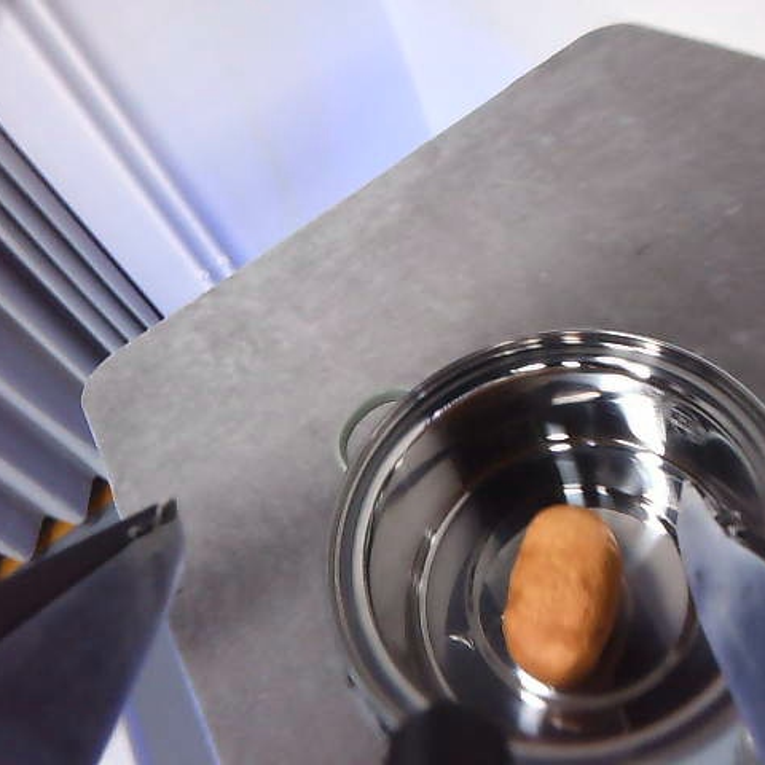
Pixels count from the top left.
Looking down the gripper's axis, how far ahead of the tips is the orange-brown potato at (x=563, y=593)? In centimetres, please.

18.1cm.

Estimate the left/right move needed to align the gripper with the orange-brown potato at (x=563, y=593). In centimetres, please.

6.4cm to the right.

